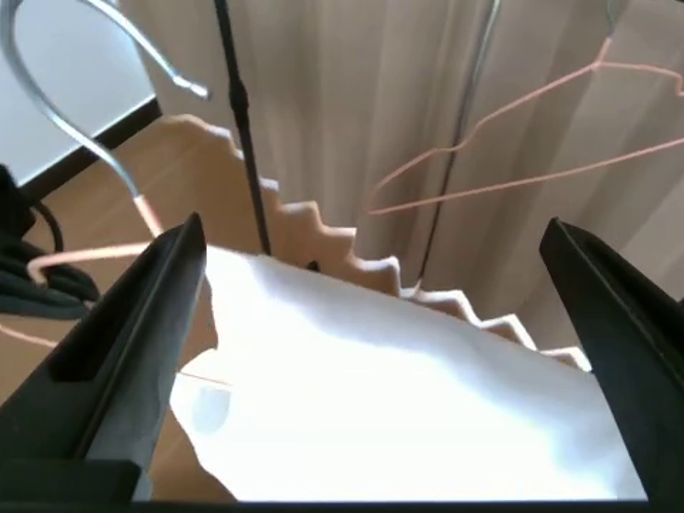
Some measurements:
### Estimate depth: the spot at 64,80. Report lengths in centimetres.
135 cm.

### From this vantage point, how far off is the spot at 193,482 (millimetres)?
1094 mm.

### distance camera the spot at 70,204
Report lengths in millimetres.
1430 mm.

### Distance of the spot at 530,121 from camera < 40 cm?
Nope.

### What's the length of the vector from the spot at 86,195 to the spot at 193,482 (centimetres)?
93 cm.

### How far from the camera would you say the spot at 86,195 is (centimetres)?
145 cm.

